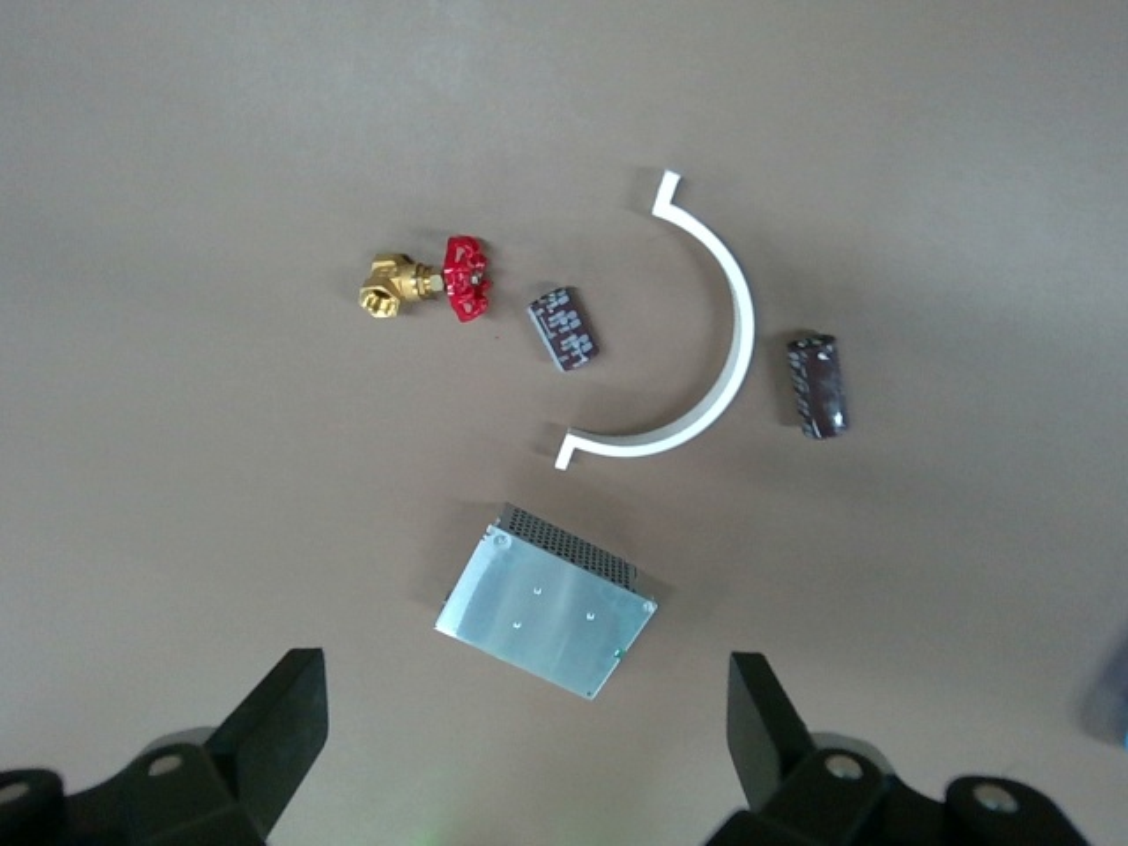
Which of the two, the grey metal box at (541,600) or the dark brown electrolytic capacitor at (813,356), is physically smaller?
a) the grey metal box b) the dark brown electrolytic capacitor
Answer: b)
I need the dark brown electrolytic capacitor at (813,356) at the grey metal box at (541,600). Do I move it left or right in the picture?
a) right b) left
Answer: b)
On screen, must the white curved bracket at (698,418) move down or up to reach the grey metal box at (541,600)?
a) down b) up
Answer: a)
camera frame: the location of the white curved bracket at (698,418) relative to the dark brown electrolytic capacitor at (813,356), as left/right, up/down, forward/back distances?
a) right by 6.7 cm, down by 3.8 cm and forward by 2.1 cm b) right by 6.7 cm, up by 3.8 cm and forward by 2.1 cm c) left by 6.7 cm, up by 3.8 cm and forward by 2.1 cm d) left by 6.7 cm, down by 3.8 cm and forward by 2.1 cm
Answer: d)
